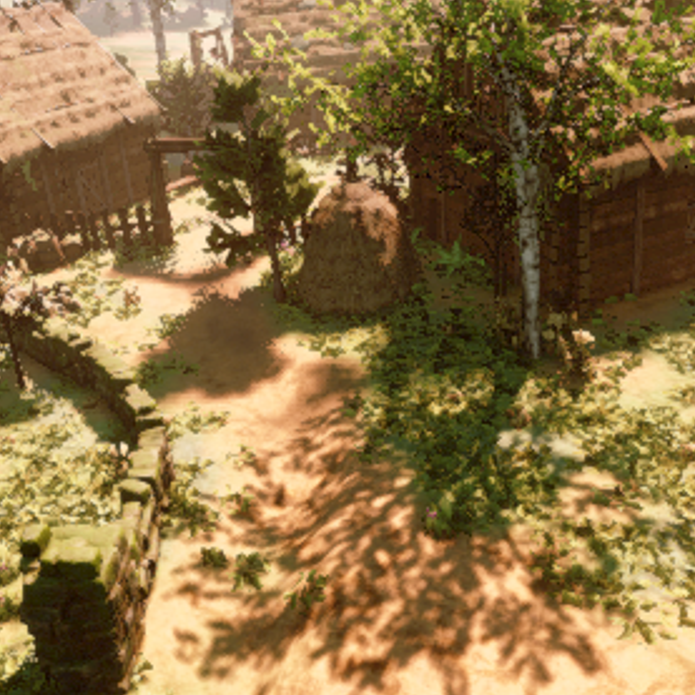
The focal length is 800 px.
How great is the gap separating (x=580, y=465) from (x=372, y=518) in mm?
3812

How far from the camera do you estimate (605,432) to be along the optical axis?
1523 centimetres

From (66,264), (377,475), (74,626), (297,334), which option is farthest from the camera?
(66,264)

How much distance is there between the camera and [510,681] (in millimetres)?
10733

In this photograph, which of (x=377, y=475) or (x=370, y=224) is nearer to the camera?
(x=377, y=475)

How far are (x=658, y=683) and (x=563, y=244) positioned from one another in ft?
34.6

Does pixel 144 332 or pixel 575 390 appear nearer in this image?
pixel 575 390

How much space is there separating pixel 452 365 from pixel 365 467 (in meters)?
3.91

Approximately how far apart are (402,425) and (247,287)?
8.32 metres

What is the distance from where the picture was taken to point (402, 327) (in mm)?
20105

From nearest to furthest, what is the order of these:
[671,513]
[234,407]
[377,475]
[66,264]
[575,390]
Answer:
[671,513]
[377,475]
[575,390]
[234,407]
[66,264]

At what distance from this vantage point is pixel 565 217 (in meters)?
18.4

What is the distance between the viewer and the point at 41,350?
19.5m

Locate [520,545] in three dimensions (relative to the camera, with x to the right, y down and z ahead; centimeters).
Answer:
(266, 298, 1288)

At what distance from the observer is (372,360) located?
18.8 metres

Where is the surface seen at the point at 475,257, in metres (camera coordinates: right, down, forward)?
(3.47, -2.57, 21.86)

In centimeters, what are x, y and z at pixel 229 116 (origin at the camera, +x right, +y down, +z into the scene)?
(-298, -588, 1963)

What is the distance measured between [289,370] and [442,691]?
9.41 meters

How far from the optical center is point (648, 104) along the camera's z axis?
18838mm

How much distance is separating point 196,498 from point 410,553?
4113 mm

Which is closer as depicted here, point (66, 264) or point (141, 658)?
point (141, 658)

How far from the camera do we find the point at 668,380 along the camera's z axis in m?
16.6

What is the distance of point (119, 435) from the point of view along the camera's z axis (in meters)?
16.8
